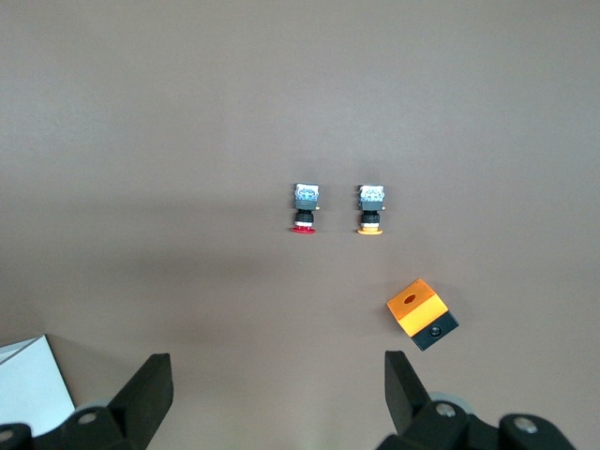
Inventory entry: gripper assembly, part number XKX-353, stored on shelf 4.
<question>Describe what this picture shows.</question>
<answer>Two small toy figures, an orange and black block and part of a white object are on a plain greyish surface, with black gripper fingers at the bottom edge.</answer>
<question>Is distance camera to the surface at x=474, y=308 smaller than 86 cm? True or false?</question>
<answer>True</answer>
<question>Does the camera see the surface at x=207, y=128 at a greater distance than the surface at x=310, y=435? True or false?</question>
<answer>False</answer>
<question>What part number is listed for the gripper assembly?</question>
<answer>XKX-353</answer>
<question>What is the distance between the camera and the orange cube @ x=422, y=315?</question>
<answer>Approx. 53.9 cm</answer>
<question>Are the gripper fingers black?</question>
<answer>Yes, the gripper fingers are black.</answer>
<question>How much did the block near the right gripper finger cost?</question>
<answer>The photo can't show what the block cost.</answer>
